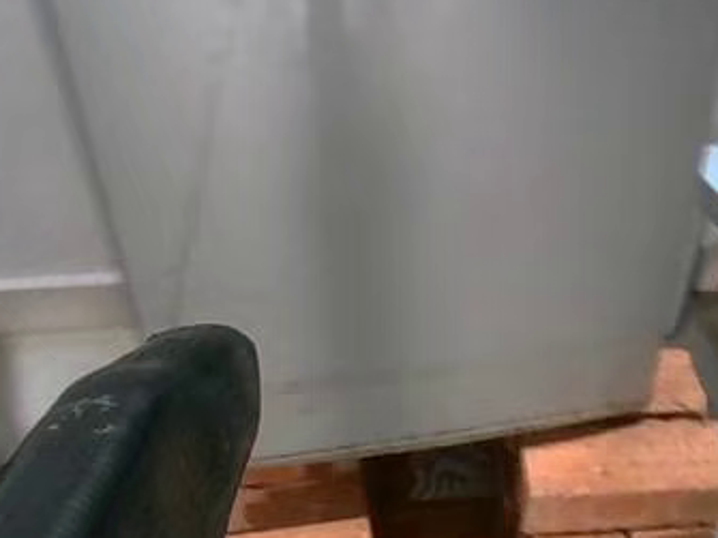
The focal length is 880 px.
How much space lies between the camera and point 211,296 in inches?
25.14

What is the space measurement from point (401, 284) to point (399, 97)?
0.497 feet

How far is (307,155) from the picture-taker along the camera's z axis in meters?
0.58

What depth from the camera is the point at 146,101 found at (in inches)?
21.54

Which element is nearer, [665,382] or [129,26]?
[129,26]

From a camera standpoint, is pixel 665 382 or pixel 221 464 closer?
pixel 221 464

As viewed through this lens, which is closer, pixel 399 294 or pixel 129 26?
pixel 129 26

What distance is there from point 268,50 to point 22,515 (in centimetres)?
49.3

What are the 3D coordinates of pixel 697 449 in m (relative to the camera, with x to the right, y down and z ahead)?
(0.314, 0.167, 0.776)

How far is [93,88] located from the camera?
54.1 centimetres

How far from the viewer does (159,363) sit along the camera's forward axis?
0.280 feet

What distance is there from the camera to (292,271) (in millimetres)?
633

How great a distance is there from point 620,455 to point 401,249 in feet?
1.04

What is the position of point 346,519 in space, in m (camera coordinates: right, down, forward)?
(-0.012, 0.238, 0.826)

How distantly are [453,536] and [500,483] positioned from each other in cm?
8.0

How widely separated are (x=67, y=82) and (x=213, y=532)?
1.618ft

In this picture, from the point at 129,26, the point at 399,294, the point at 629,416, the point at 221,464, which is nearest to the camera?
the point at 221,464

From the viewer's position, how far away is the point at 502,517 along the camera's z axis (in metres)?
0.91

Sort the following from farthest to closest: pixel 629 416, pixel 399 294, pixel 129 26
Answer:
1. pixel 629 416
2. pixel 399 294
3. pixel 129 26

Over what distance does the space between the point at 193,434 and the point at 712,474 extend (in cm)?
77.2

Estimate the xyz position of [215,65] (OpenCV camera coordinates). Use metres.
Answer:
(-0.082, -0.118, 0.537)

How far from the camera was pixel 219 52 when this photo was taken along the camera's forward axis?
0.53m

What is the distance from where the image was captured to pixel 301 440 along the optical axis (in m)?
0.75
